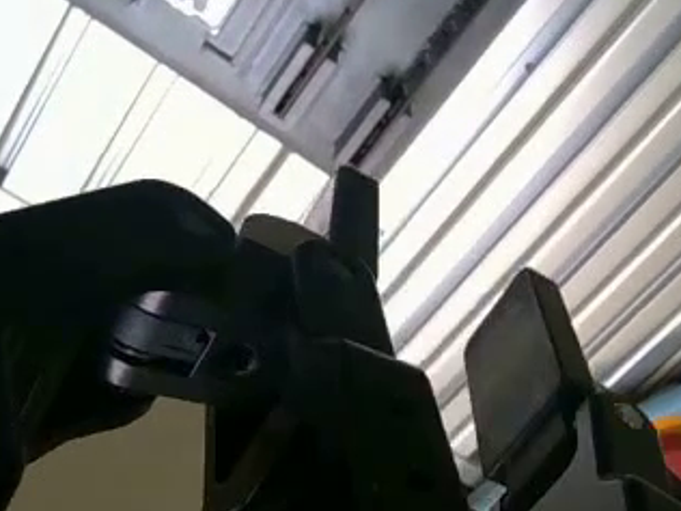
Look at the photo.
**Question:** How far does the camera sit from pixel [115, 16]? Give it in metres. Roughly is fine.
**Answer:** I'd say 0.34 meters.

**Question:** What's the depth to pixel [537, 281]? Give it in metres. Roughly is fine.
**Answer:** 0.15 meters, roughly.

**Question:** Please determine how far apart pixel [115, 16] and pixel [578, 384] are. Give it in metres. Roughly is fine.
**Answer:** It's about 0.28 meters.

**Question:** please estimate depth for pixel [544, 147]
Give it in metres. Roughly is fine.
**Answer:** Roughly 0.37 meters.

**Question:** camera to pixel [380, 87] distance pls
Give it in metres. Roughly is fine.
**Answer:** Its depth is about 0.34 meters.

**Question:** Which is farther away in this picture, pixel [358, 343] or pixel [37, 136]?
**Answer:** Pixel [37, 136] is the farther one.

